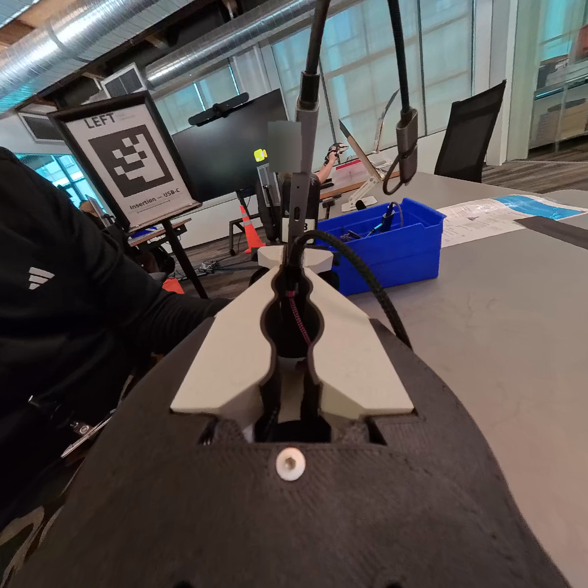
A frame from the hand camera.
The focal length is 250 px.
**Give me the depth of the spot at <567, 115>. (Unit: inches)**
Estimated at 137.6 in.

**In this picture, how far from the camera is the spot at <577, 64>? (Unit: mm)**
Around 3368 mm.

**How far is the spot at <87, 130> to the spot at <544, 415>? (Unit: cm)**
I get 100.5 cm.

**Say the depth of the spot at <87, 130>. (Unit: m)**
Looks like 0.641 m.

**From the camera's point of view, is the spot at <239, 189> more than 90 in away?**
Yes.

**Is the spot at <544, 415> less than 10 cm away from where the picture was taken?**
No.

